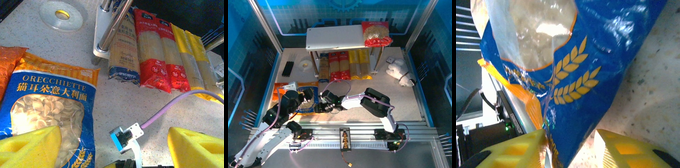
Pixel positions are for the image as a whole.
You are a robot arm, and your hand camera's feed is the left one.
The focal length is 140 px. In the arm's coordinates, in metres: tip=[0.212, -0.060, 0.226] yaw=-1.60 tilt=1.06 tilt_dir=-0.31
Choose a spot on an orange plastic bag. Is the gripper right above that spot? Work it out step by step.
Orange plastic bag: at (9, 66)
Spot straight below the gripper: (67, 150)
Offset right in the image ≈ -0.128 m
Offset up in the image ≈ 0.129 m
Image right, in the arm's axes = (cos(yaw), sin(yaw)) = (cos(-1.60), sin(-1.60)) = (-0.029, -1.000)
Image up, in the arm's axes = (-sin(yaw), cos(yaw)) = (1.000, -0.029)
Move = offset right · image right + offset up · image up = -0.128 · (-0.029, -1.000) + 0.129 · (1.000, -0.029) = (0.133, 0.124) m
Goal = tip + move = (0.212, -0.060) + (0.133, 0.124) = (0.345, 0.064) m
Distance to move = √(0.133² + 0.124²) = 0.182 m
Lined up (within 0.02 m)? 0.182 ≥ 0.02, so no
